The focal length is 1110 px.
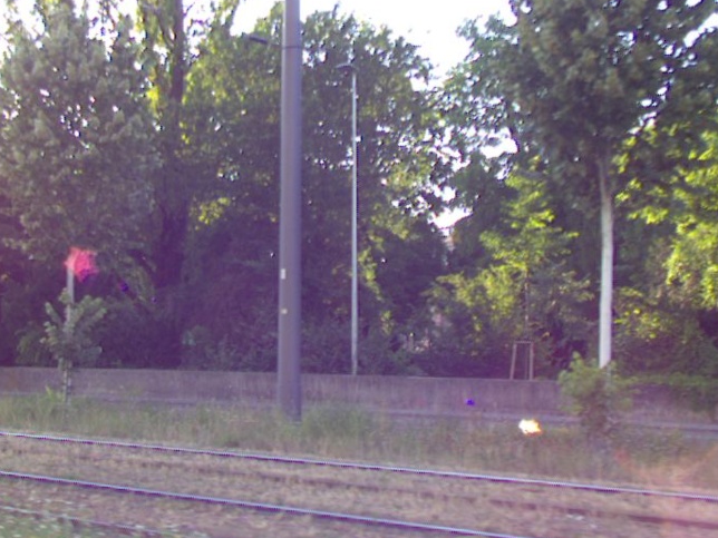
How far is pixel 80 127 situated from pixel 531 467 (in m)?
10.7

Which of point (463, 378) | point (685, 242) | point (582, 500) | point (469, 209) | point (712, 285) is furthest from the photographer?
point (469, 209)

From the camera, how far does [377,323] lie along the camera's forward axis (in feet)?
112

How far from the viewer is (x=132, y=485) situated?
986 cm

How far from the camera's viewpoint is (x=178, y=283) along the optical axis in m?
38.6

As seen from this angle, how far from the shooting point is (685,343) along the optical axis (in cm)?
2659

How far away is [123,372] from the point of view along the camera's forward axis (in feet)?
116

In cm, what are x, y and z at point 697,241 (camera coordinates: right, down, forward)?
(736, -58, 2581)

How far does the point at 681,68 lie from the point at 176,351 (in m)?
25.3

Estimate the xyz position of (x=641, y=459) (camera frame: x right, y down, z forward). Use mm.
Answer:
(2922, 1959, 12115)

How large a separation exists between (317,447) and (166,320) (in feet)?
67.8

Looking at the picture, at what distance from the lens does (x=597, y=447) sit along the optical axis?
1252 centimetres

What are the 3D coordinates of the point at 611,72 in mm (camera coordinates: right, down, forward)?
(2709, -2077, 12748)

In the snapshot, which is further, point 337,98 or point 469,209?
point 469,209

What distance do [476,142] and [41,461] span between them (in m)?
48.1

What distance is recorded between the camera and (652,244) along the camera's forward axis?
32.0 meters

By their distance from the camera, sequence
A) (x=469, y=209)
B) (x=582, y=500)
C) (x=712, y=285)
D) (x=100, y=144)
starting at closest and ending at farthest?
(x=582, y=500) < (x=100, y=144) < (x=712, y=285) < (x=469, y=209)

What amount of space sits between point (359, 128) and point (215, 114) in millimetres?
4085

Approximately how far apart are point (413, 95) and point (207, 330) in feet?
29.7

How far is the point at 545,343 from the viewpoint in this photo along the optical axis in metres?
31.0

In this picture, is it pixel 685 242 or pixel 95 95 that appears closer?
pixel 95 95

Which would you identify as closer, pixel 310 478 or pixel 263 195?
pixel 310 478

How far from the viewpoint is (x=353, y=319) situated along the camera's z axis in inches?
1286
